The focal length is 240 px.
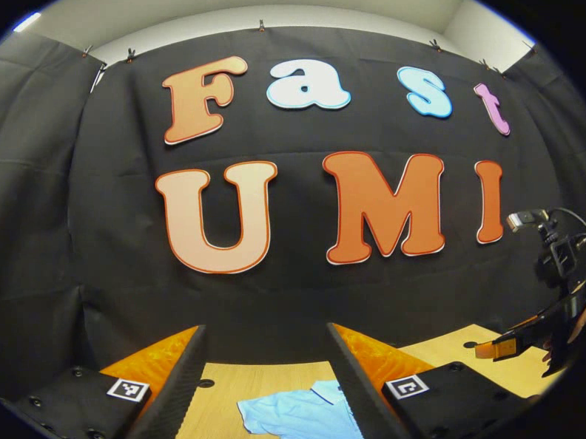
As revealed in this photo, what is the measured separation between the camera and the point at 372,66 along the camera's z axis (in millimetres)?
597

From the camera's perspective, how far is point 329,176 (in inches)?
24.37

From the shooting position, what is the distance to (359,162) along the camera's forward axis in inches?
23.96

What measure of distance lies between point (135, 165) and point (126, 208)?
158mm

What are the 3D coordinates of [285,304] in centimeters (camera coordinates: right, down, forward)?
(-1.7, 26.9, 62.5)

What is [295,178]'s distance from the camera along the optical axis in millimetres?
618

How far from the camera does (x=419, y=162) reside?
0.583 meters

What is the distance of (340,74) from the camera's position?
0.615 metres

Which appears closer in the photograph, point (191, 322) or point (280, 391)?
point (280, 391)

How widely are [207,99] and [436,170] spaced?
72.3 cm

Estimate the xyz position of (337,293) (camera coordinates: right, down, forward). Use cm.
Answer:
(13.0, 23.2, 62.9)

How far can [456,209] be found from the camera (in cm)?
56.5

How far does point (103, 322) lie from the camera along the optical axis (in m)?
0.503

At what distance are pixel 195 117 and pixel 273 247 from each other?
1.647ft

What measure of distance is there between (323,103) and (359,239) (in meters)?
0.455

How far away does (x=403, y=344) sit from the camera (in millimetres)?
628

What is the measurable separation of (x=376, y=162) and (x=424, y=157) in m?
0.151

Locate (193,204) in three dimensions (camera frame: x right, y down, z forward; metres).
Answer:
(-0.267, -0.049, 0.598)

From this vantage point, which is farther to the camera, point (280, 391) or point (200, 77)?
point (200, 77)

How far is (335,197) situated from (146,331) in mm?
727
